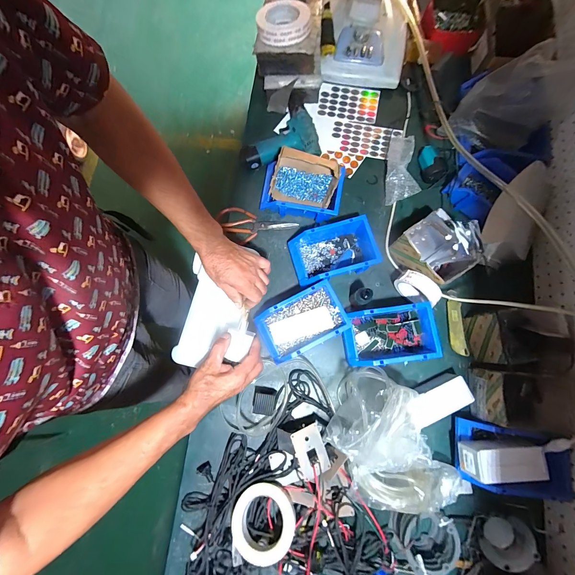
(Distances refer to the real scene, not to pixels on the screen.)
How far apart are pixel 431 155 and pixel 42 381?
845mm

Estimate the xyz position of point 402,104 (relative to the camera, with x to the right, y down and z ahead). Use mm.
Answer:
(320, -508, 759)

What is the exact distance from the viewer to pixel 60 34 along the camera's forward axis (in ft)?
0.764

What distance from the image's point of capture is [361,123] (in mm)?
745

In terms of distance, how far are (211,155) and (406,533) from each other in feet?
5.489

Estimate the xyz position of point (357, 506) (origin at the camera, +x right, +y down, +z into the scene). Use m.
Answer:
(0.128, 0.401, 0.499)

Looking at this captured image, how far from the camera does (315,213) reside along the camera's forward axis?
2.110 ft

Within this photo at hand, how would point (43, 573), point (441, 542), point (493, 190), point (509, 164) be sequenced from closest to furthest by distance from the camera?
point (441, 542), point (509, 164), point (493, 190), point (43, 573)

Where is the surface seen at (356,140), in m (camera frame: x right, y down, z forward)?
(0.187, -0.397, 0.737)

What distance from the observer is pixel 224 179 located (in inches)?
61.21

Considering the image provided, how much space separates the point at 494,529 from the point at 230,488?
1.651 ft

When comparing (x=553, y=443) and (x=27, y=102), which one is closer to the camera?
(x=27, y=102)

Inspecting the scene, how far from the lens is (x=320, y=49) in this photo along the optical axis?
28.05 inches

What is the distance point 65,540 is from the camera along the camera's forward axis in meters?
0.293

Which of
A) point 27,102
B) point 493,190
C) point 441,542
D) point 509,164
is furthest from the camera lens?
point 493,190

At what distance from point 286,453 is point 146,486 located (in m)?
1.079

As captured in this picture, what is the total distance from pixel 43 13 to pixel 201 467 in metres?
0.689

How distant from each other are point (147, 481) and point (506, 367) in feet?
4.814

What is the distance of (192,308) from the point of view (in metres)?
0.535

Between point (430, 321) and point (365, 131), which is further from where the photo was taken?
point (365, 131)

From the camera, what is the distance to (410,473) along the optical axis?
511 millimetres

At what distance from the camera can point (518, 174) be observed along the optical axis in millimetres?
593
